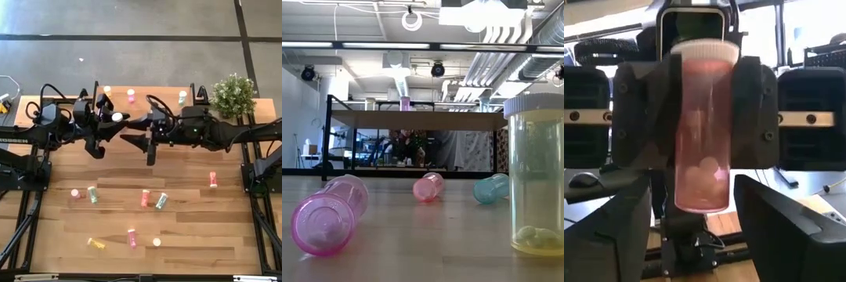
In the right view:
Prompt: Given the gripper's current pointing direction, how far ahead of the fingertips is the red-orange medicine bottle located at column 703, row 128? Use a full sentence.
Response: The forward distance from the fingertips along the gripper's pointing direction to the red-orange medicine bottle located at column 703, row 128 is 0.016 m.

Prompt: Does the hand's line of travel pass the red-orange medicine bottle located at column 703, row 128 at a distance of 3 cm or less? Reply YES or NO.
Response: YES

